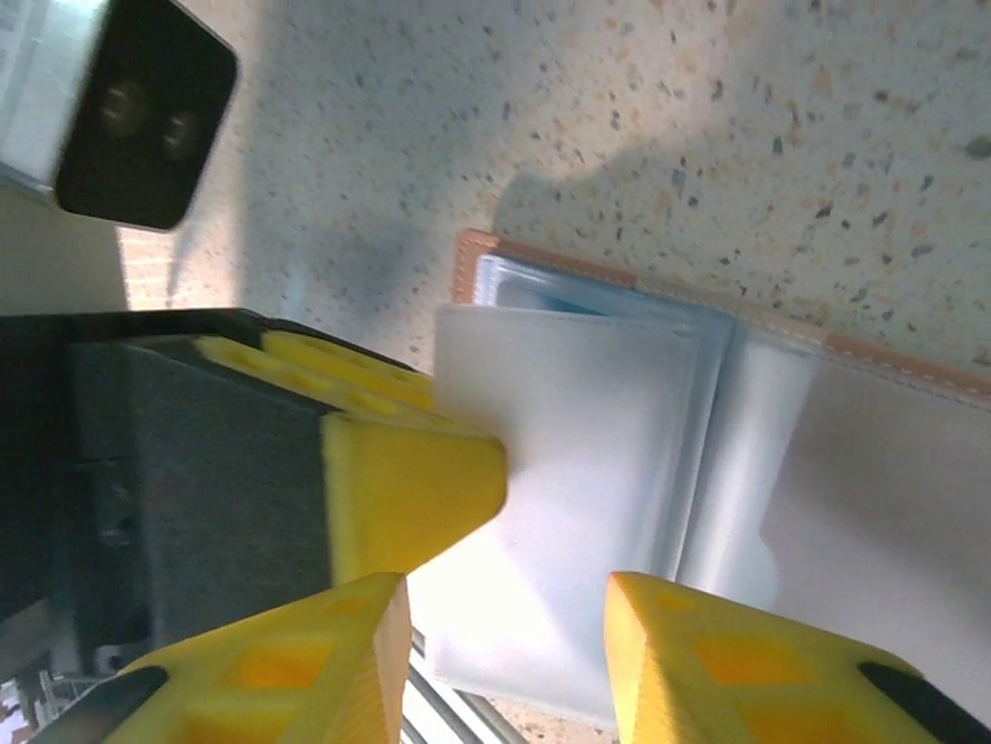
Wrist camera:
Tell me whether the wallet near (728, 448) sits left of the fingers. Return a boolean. false
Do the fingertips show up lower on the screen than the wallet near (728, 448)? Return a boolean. true
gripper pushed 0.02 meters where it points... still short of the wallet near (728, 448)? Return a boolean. true
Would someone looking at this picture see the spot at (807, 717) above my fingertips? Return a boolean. false
